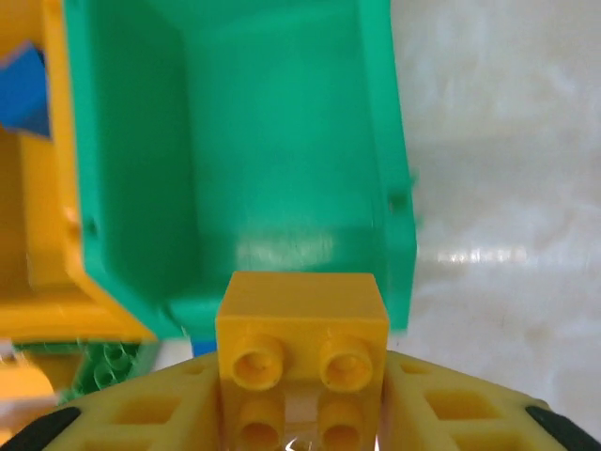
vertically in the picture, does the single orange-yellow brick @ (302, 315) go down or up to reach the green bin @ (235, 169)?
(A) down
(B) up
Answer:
B
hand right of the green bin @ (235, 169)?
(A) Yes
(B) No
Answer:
A
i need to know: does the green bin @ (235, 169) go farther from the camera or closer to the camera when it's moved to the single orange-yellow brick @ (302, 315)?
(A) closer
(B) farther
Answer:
A
